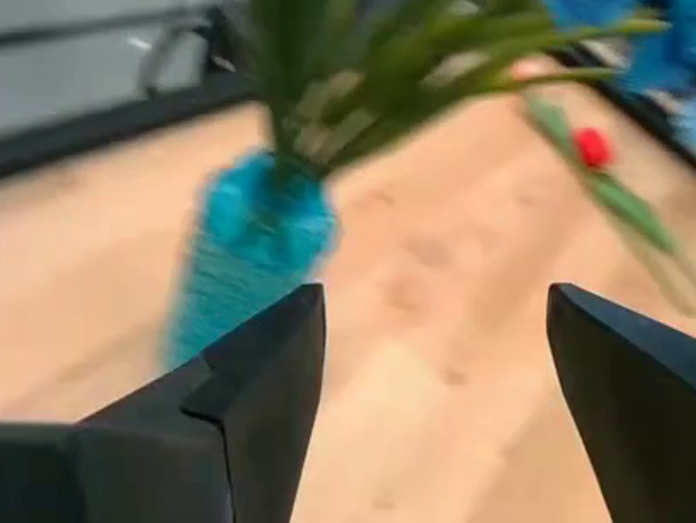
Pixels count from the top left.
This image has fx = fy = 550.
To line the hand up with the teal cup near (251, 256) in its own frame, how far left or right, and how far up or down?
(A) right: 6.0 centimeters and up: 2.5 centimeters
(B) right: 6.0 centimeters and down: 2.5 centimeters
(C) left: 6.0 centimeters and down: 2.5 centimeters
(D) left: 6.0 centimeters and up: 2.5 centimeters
(C) left: 6.0 centimeters and down: 2.5 centimeters
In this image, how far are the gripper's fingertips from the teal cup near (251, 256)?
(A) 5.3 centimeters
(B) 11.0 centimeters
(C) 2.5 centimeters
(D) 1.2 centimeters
(B) 11.0 centimeters
